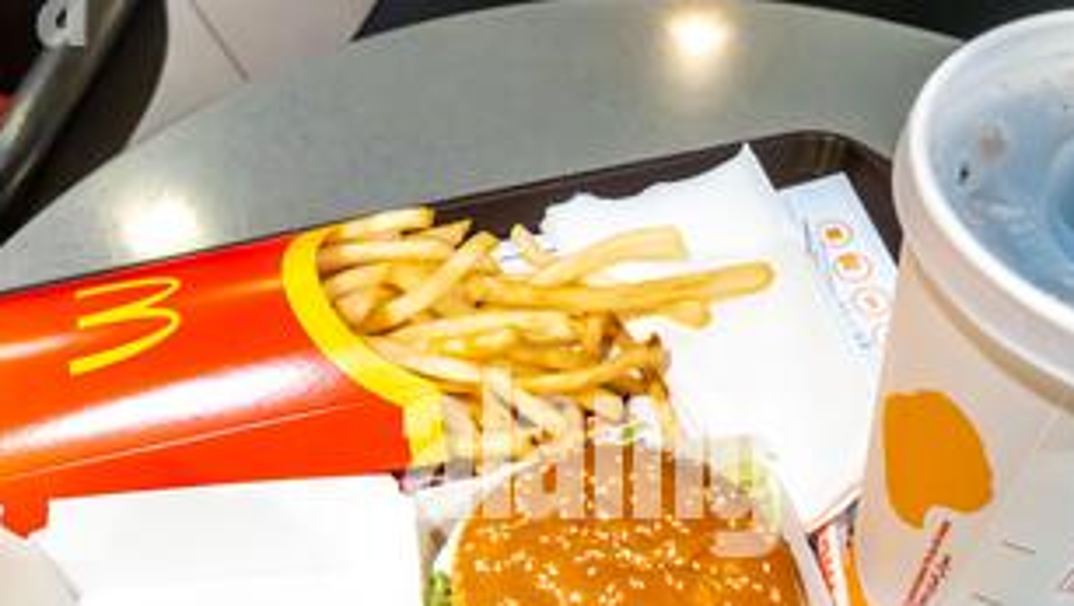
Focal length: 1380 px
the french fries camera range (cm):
36.2
